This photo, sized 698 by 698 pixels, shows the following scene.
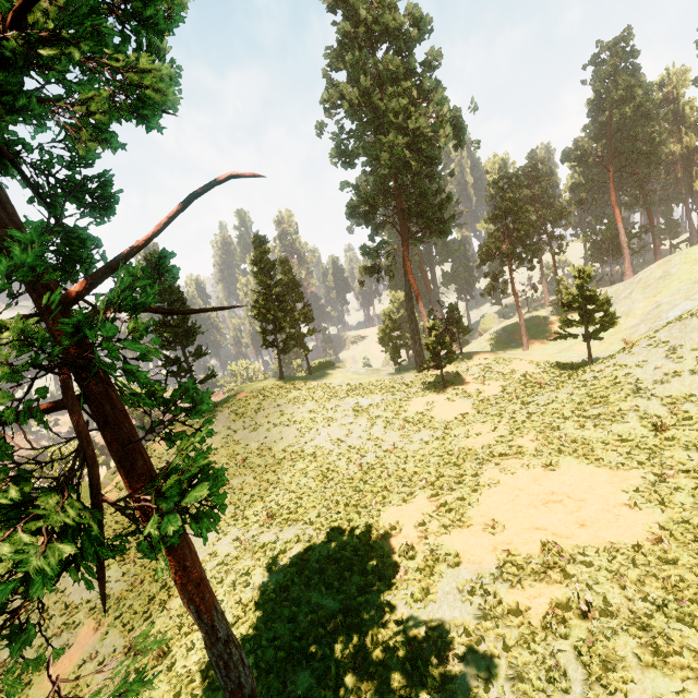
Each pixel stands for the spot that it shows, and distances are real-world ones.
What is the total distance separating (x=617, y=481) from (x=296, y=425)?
23.8 meters

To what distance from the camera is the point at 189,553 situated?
19.9 feet

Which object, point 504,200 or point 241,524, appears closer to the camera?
point 241,524

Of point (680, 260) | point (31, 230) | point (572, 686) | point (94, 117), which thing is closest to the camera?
point (31, 230)

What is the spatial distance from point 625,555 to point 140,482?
12621 mm

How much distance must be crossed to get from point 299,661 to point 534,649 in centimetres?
690

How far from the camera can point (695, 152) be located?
65.2 metres

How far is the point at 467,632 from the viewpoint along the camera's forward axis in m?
9.38

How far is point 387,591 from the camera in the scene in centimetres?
1167

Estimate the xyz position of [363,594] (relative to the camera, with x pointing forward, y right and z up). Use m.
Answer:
(11.95, 0.50, -8.42)

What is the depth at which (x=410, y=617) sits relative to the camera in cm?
1057

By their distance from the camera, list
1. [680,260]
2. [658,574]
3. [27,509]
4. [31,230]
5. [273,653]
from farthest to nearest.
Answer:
[680,260]
[273,653]
[658,574]
[27,509]
[31,230]

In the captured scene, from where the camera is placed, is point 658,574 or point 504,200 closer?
point 658,574

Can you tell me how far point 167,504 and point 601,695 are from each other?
31.5 ft

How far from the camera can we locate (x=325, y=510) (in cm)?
1730

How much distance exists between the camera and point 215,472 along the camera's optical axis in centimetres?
486

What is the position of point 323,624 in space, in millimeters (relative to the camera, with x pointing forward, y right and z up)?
(11586, -851, -9142)

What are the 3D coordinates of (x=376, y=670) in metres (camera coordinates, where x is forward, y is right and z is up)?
(9.66, 0.77, -8.89)

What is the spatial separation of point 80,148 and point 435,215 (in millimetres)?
36356

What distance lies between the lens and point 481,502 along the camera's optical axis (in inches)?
567

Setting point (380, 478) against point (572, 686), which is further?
point (380, 478)

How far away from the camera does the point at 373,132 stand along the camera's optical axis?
3569 centimetres

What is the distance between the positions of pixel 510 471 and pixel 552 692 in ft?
29.3
